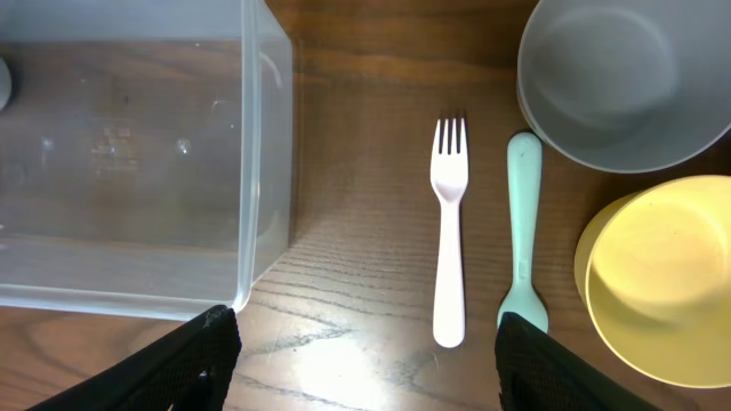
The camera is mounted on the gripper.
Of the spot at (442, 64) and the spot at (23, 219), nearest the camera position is the spot at (442, 64).
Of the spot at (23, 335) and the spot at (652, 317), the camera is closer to the spot at (652, 317).
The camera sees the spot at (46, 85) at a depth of 295 millimeters.
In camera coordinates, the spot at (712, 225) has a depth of 238 millimeters.
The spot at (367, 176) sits 268 millimeters from the camera.
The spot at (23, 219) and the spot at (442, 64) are 361 millimeters apart.
